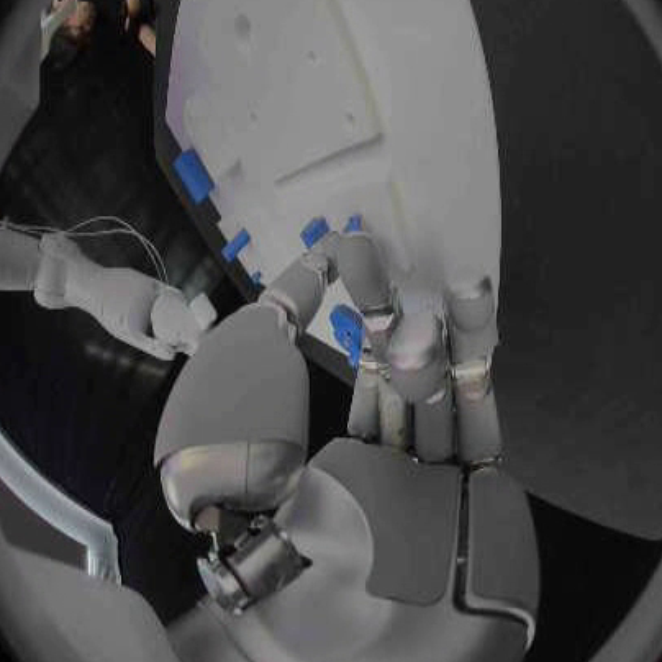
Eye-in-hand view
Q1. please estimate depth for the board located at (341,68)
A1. about 68 mm

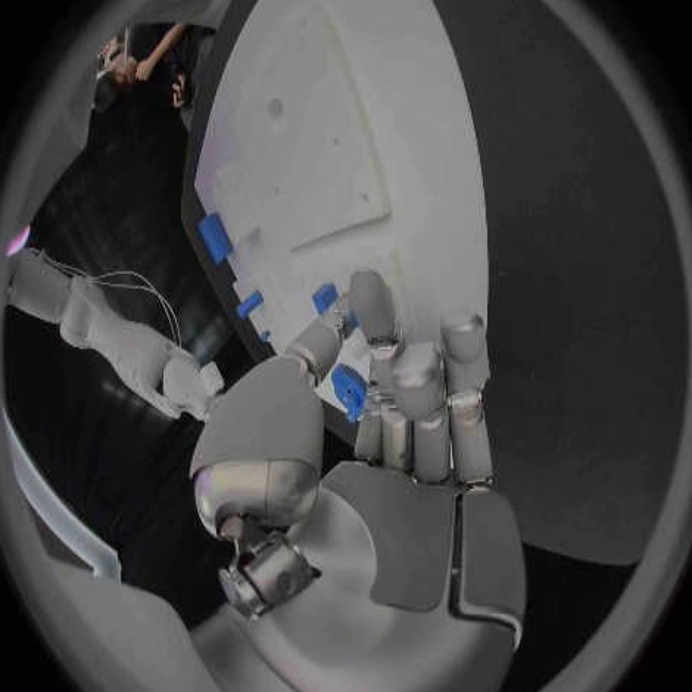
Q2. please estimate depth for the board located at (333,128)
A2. about 84 mm

